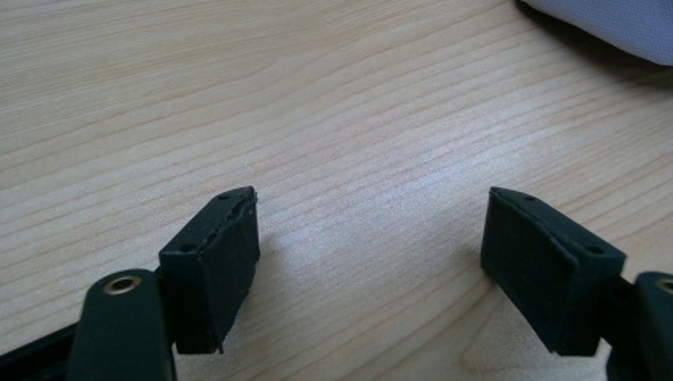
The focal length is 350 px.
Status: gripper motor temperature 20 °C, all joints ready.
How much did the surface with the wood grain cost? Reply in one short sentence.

The photo doesn't show what the surface cost, so I can't tell.

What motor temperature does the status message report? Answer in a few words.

20 °C

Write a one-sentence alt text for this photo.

Two dark gripper fingers stand open above a pale wood-grain surface.

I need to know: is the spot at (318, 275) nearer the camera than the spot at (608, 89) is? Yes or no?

Yes

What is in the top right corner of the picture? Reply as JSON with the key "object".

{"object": "part of a bluish-grey item that looks like fabric"}

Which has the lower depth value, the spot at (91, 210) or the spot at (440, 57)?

The spot at (91, 210) is in front.

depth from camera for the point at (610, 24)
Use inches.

Depth: 5.4 inches.

